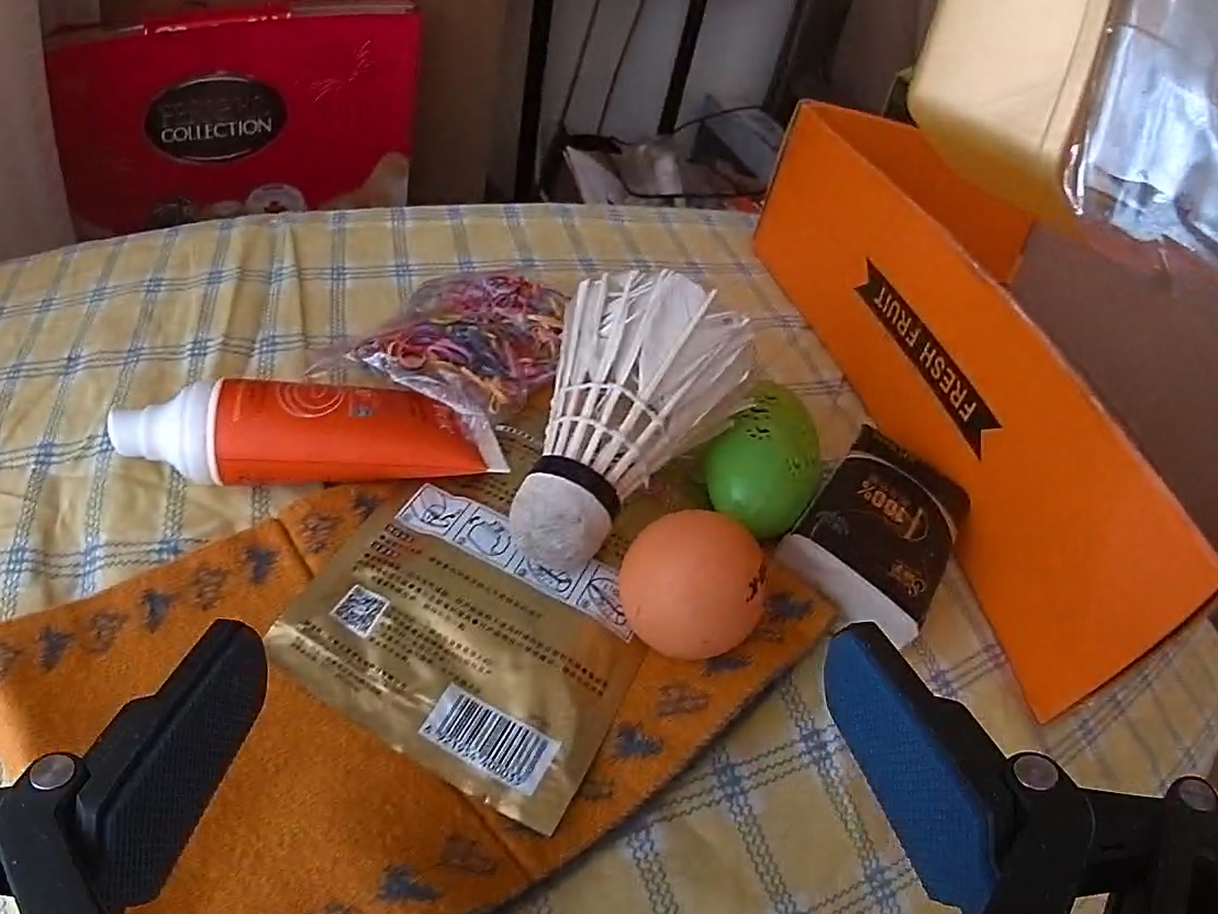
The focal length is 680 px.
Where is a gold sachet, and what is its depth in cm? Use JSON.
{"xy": [476, 649], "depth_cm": 16.6}
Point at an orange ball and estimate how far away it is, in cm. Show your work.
Pixel: (690, 583)
Edges: (618, 585), (766, 585)
Size in the image = 766 - 618 = 148 px
Actual size: about 3.6 cm
Depth = focal length * actual size / size in the image = 680 * 3.6 / 148 = 16.5 cm
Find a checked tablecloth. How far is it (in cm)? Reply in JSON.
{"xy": [3, 408], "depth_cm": 20.4}
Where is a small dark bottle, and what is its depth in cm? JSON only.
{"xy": [882, 539], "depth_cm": 19.0}
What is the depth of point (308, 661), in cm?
15.8
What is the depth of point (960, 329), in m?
0.212
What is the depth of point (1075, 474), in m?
0.165
